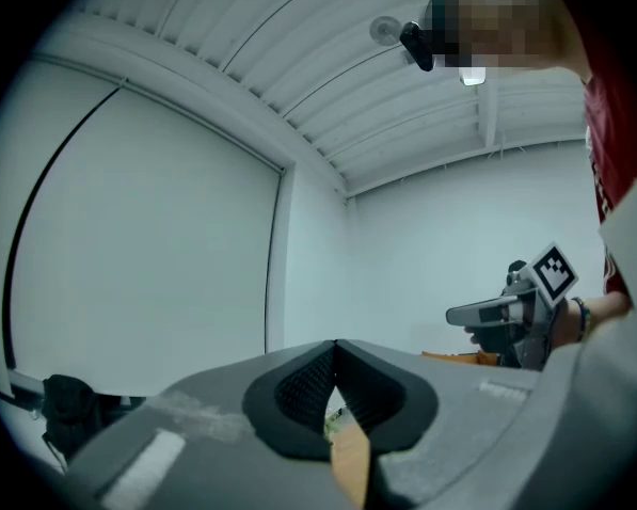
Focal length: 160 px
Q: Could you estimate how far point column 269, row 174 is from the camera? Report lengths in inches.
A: Approximately 57.8 in.
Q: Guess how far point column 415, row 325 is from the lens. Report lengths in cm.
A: Approximately 135.9 cm.
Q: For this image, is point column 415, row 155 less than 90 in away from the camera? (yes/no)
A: Yes
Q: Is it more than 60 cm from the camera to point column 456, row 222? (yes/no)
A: Yes
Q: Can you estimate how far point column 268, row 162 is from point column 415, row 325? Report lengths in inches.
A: 85.9 in
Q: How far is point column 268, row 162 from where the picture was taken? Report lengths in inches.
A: 57.3 in.
